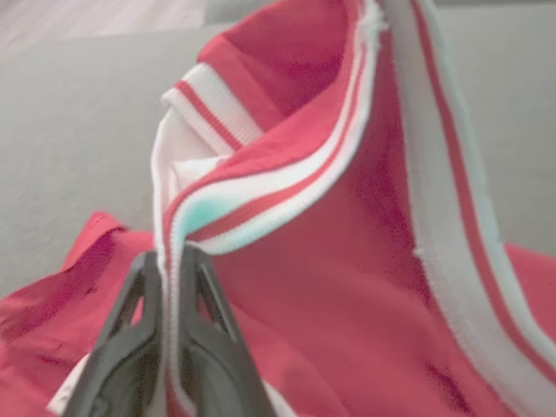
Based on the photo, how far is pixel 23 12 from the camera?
68.74 inches

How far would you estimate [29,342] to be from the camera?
8.21 inches

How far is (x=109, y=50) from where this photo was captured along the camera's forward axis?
0.470 meters

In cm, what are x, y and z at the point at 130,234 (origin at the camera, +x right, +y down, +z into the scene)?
(-7.6, 1.3, 23.4)

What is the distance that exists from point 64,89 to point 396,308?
1.283ft

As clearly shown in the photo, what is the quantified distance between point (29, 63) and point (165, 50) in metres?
0.200

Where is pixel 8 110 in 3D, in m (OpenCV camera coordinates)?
(-0.266, -0.100, 0.426)

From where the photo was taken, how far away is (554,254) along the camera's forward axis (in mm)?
219

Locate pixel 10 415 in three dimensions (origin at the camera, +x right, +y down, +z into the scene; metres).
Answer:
(-0.127, 0.101, 0.201)

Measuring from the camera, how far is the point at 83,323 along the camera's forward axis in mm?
213

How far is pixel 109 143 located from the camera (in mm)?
339

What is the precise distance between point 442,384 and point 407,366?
12mm

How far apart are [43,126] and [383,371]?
35.5cm

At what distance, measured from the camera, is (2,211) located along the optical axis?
12.42 inches

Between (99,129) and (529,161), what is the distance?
28.1 cm

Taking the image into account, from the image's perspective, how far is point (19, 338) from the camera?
0.211 m

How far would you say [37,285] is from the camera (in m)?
0.218
